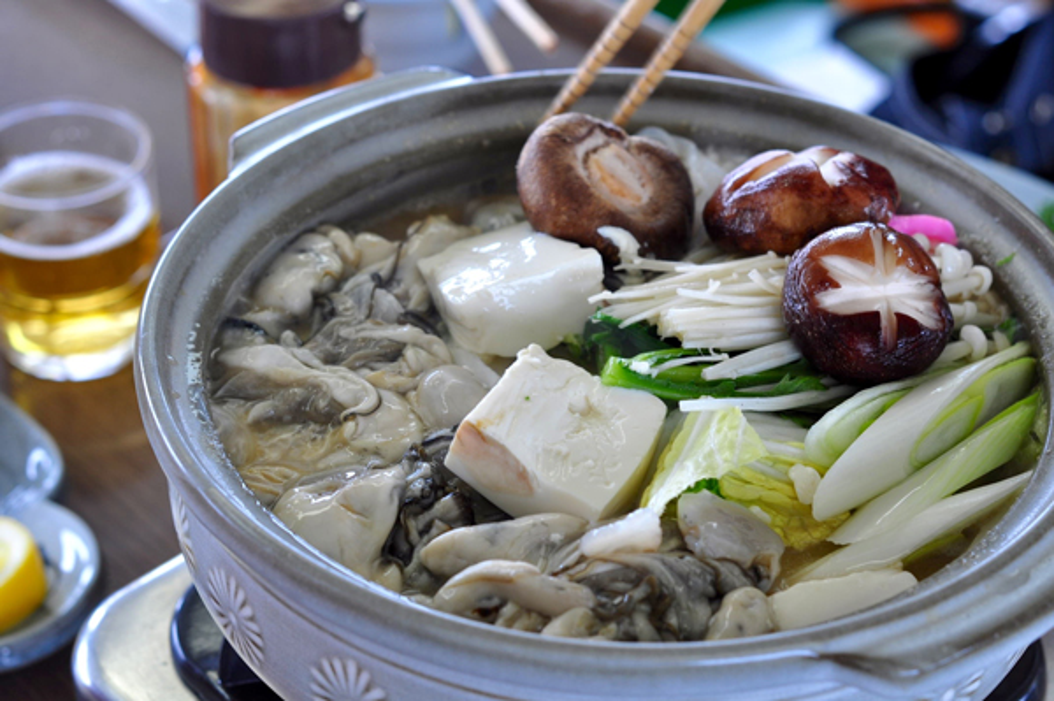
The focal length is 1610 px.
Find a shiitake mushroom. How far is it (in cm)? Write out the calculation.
Pixel: (796, 199)
Endpoints: (703, 218), (893, 180)
Apparent size = √((893 − 703)² + (218 − 180)²) = 194 px
Actual size ≈ 6.3 cm
Distance from the camera = focal length × actual size / apparent size = 1610 × 6.3 / 194 = 52.3 cm
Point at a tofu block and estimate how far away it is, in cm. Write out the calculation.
Pixel: (557, 441)
Endpoints: (454, 440), (656, 441)
Apparent size = √((656 − 454)² + (441 − 440)²) = 202 px
Actual size ≈ 6.0 cm
Distance from the camera = focal length × actual size / apparent size = 1610 × 6.0 / 202 = 47.8 cm
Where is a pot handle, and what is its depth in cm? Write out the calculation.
Pixel: (327, 111)
Endpoints: (229, 150), (469, 76)
Apparent size = √((469 − 229)² + (150 − 76)²) = 251 px
Actual size ≈ 8.8 cm
Distance from the camera = focal length × actual size / apparent size = 1610 × 8.8 / 251 = 56.4 cm
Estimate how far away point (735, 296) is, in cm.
51.6
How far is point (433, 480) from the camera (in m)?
0.478
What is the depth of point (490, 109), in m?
0.574
